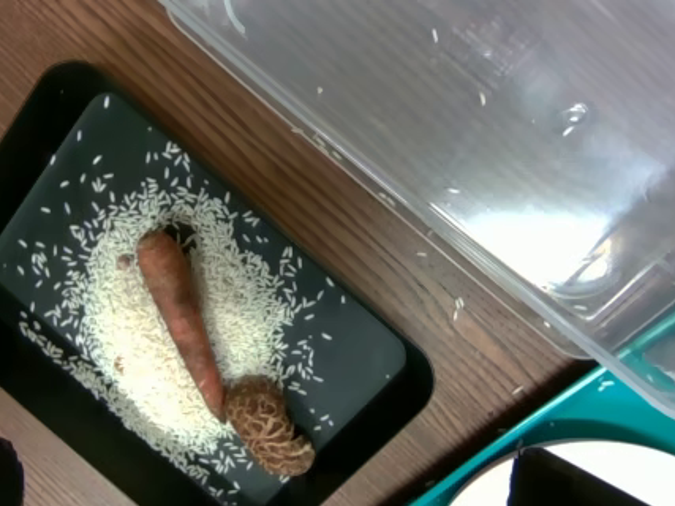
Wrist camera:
Quick one, camera's view: which side of the carrot stick seen at (162, 260) is closer to the gripper, right or left?
Answer: right
Sliding the carrot stick seen at (162, 260) straight sideways out of the frame, which way is the shorter trip, left or right?
Answer: left
